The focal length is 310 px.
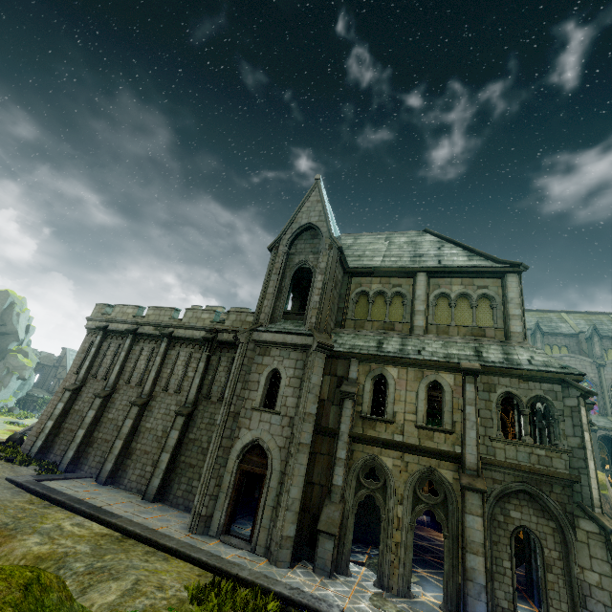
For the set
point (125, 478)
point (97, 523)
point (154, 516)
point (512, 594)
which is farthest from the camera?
point (125, 478)

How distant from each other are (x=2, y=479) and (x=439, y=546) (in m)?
23.0

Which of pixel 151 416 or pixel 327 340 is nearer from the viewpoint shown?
pixel 327 340

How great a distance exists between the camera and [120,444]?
17344mm

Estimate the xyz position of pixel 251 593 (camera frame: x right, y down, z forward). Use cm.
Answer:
(-147, 783, 834)

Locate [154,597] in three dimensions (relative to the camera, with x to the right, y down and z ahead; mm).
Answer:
(-3672, 7055, 7414)

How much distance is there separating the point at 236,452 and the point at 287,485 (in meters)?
2.85

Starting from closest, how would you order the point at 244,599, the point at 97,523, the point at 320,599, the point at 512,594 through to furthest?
the point at 244,599 → the point at 320,599 → the point at 512,594 → the point at 97,523

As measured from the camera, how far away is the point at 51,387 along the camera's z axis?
201 ft

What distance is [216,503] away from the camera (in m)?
13.0

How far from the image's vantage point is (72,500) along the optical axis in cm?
1290

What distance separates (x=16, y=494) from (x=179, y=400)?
24.5 feet

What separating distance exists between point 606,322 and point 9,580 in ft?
204

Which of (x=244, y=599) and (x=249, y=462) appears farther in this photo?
(x=249, y=462)

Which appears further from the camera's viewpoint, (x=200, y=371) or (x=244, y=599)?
(x=200, y=371)

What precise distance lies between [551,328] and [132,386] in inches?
2096

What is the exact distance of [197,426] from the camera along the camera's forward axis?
17109 mm

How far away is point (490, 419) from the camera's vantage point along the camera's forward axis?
39.3 feet

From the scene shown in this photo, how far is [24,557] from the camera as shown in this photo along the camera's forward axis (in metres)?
9.12

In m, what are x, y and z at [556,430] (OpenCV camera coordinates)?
(9.22, 4.60, 11.28)

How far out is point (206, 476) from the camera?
1318cm

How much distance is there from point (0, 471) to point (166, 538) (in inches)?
415

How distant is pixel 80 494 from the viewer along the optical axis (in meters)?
14.1
